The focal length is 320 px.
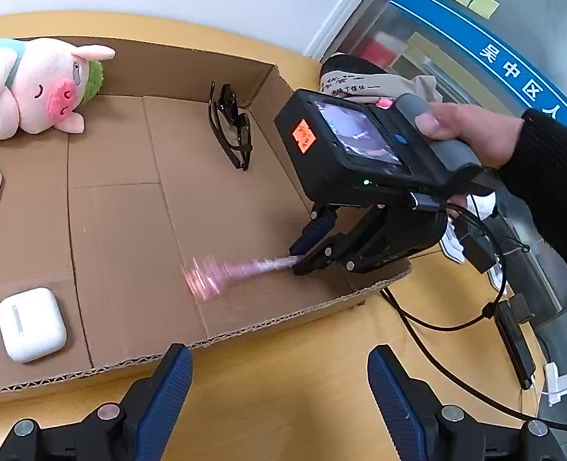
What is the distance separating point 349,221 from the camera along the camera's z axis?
0.332 metres

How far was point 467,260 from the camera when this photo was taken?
57.3cm

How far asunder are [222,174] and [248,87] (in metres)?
0.185

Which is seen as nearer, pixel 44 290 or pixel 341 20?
pixel 44 290

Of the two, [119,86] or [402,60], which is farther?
[402,60]

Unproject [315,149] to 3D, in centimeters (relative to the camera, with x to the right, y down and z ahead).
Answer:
(1.8, -4.5, 17.1)

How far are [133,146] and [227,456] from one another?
0.995 ft

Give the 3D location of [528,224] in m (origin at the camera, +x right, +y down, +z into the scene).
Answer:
(0.631, -0.036, 0.633)

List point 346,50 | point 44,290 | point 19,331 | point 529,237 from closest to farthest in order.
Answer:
point 19,331 → point 44,290 → point 529,237 → point 346,50

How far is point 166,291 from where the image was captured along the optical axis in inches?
8.85

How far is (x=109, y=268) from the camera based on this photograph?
21.1cm

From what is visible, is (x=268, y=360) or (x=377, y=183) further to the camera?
(x=268, y=360)

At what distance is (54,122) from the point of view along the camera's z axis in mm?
242

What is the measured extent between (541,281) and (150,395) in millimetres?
878

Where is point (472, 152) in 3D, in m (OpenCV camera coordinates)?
(0.133, -0.058, 0.189)

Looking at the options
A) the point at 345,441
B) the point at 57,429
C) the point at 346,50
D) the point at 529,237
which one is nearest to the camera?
the point at 57,429

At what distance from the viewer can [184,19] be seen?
70.5cm

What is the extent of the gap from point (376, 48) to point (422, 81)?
486 mm

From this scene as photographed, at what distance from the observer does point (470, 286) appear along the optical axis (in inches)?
20.09

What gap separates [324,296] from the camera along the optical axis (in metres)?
0.304

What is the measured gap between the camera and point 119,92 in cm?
34.6

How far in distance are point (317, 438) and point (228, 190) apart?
0.254m

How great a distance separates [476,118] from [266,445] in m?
0.279
